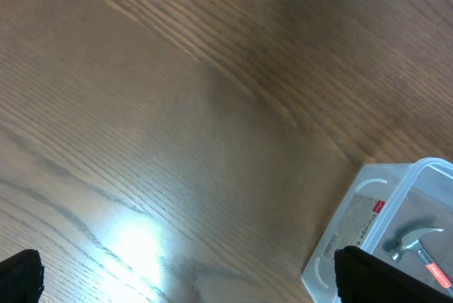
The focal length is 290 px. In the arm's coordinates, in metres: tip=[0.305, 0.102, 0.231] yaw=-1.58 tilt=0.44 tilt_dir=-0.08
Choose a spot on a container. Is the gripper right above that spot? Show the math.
Container: at (393, 204)
Where the gripper would land: (191, 184)
Error right in the picture ≈ 0.174 m
Error up in the picture ≈ -0.006 m
Picture right, in the arm's axes = (cos(yaw), sin(yaw)) = (cos(-1.58), sin(-1.58)) = (-0.009, -1.000)
Picture up, in the arm's axes = (-sin(yaw), cos(yaw)) = (1.000, -0.009)
Move = error right × picture right + error up × picture up = 0.174 × (-0.009, -1.000) + (-0.006) × (1.000, -0.009) = (-0.008, -0.174) m
Goal = tip + move = (0.305, 0.102) + (-0.008, -0.174) = (0.297, -0.072) m
Length of the move = √((-0.008)² + (-0.174)²) = 0.174 m
Lined up (within 0.02 m)? 0.174 ≥ 0.02, so no
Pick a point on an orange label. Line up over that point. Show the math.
Orange label: at (434, 269)
Where the gripper would land: (191, 184)
Error right in the picture ≈ 0.289 m
Error up in the picture ≈ -0.099 m
Picture right, in the arm's axes = (cos(yaw), sin(yaw)) = (cos(-1.58), sin(-1.58)) = (-0.009, -1.000)
Picture up, in the arm's axes = (-sin(yaw), cos(yaw)) = (1.000, -0.009)
Move = error right × picture right + error up × picture up = 0.289 × (-0.009, -1.000) + (-0.099) × (1.000, -0.009) = (-0.102, -0.288) m
Goal = tip + move = (0.305, 0.102) + (-0.102, -0.288) = (0.203, -0.186) m
Length of the move = √((-0.102)² + (-0.288)²) = 0.306 m
Already lined up (within 0.02 m)? 0.306 ≥ 0.02, so no
